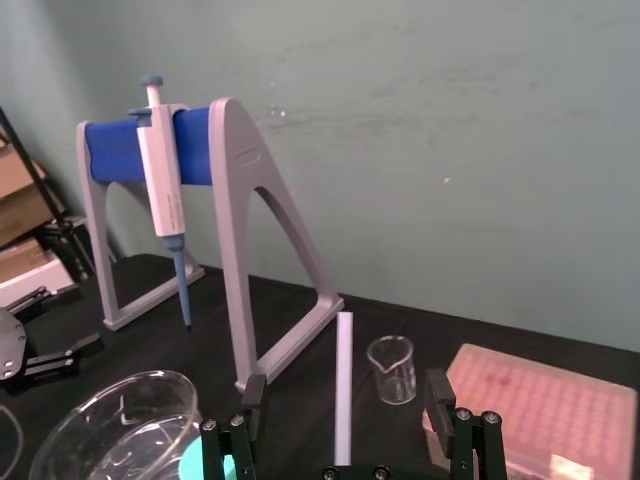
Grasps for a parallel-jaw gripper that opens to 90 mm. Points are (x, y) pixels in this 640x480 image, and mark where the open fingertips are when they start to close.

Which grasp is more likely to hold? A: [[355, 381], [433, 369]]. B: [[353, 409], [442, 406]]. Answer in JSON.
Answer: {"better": "A", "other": "slips"}

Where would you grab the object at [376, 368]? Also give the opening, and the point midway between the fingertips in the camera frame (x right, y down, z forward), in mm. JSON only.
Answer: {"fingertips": [[360, 379], [427, 370]], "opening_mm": 61, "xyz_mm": [64, 118, 361]}

